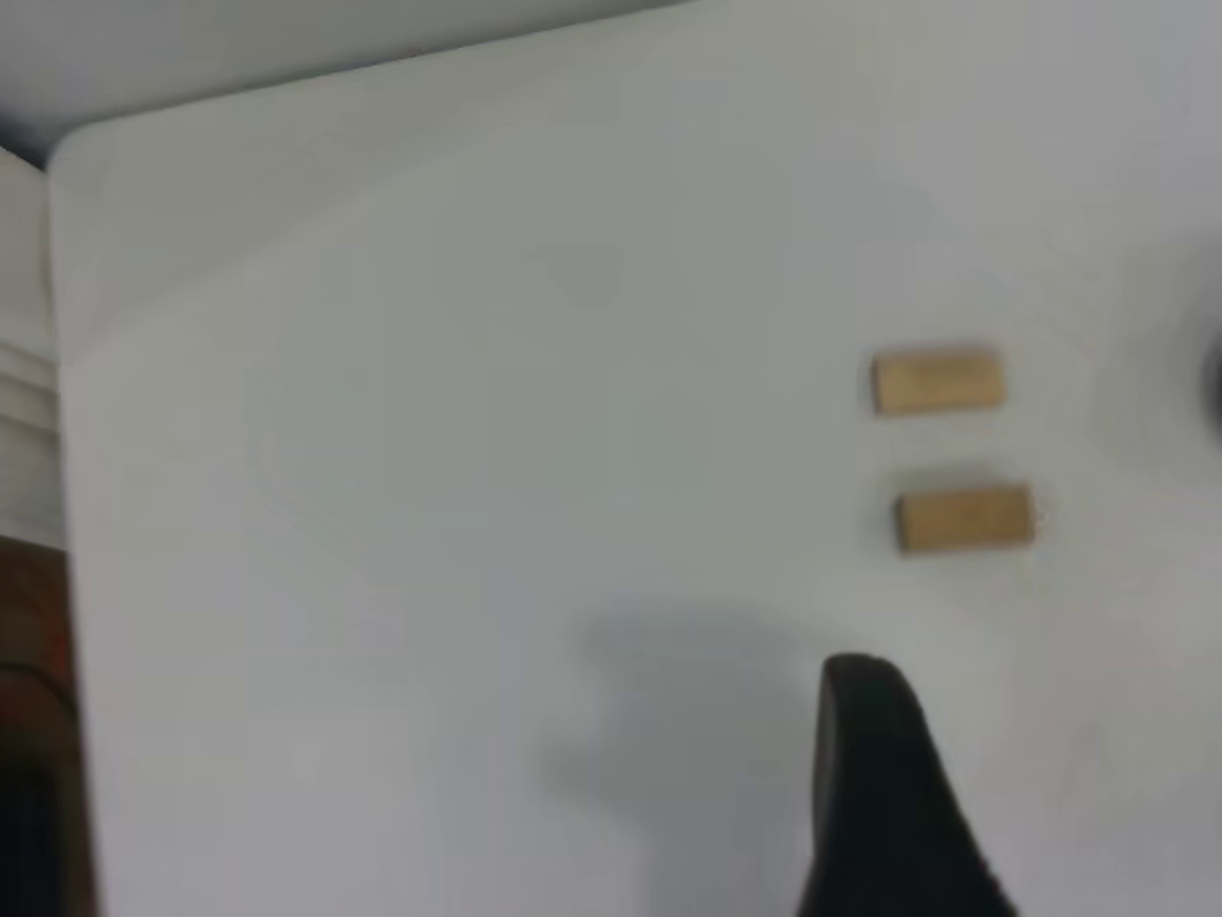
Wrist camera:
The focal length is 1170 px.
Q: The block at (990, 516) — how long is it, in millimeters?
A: ~60mm
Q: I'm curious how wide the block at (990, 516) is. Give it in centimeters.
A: ~2.7cm
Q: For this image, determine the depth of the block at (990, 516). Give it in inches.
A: ~22.0in
